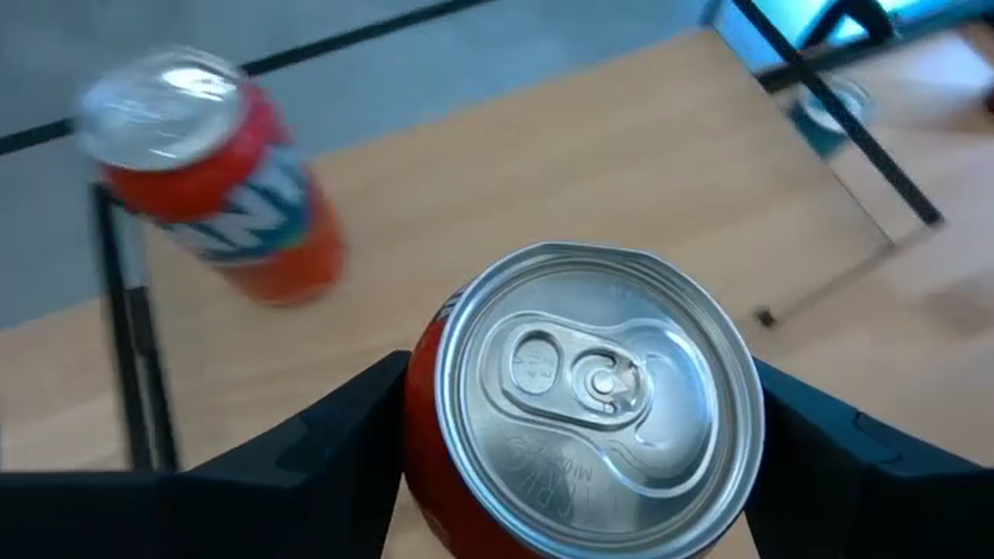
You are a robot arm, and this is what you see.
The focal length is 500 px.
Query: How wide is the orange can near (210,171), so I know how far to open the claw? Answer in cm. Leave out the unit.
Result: 5.6
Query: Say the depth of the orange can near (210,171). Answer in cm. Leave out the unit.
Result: 17.2
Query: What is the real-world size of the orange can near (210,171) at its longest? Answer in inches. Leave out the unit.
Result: 4.8
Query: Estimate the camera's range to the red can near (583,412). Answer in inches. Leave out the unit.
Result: 3.2
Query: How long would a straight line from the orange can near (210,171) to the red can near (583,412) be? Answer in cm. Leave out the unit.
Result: 15.7
